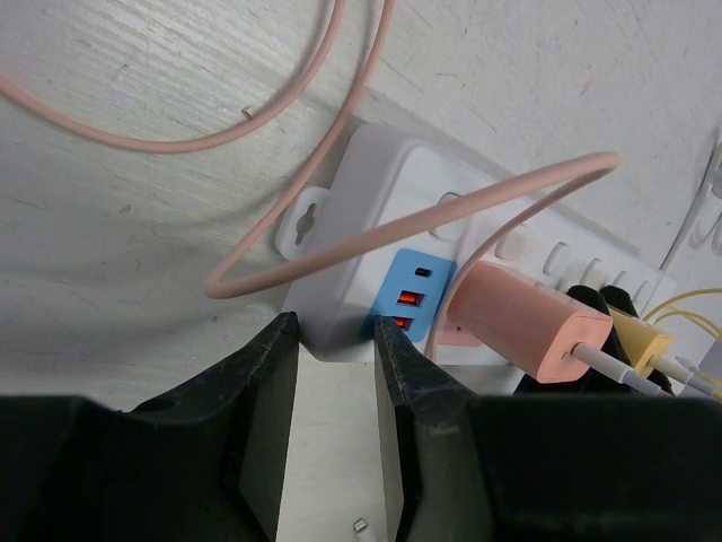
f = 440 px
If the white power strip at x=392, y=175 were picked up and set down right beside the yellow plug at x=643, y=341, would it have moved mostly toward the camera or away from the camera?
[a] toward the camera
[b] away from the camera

[b]

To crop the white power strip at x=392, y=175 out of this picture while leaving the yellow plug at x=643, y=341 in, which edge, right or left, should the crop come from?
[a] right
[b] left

[b]

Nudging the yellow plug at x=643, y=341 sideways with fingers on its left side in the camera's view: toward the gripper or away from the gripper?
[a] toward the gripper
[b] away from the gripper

[b]

